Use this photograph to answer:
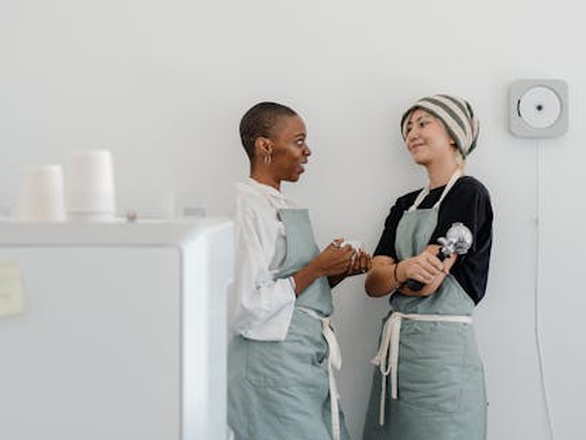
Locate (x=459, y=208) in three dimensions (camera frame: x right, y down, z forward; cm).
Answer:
(50, -4, 240)

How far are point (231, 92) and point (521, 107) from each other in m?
0.97

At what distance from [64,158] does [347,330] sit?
1.14 m

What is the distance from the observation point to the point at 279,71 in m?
2.75

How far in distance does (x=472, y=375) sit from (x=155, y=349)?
1.60 m

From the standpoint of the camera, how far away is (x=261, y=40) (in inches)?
108

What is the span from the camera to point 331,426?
2478 millimetres

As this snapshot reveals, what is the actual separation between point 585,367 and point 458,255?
2.29ft

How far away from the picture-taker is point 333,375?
2.58 meters

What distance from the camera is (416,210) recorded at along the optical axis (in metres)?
2.52

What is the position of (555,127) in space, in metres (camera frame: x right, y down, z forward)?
(0.87, -0.30, 2.66)

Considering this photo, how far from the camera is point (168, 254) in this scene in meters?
0.99

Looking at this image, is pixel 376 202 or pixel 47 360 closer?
pixel 47 360

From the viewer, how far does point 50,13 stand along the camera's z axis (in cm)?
279

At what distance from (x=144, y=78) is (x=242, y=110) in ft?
1.17

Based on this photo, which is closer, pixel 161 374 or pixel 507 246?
pixel 161 374

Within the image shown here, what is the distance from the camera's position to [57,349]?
1.01 m

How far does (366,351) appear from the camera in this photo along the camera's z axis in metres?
2.74

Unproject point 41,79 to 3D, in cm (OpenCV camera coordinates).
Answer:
(-86, -48, 279)

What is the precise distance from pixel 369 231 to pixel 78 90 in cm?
111

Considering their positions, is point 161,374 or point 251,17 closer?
point 161,374
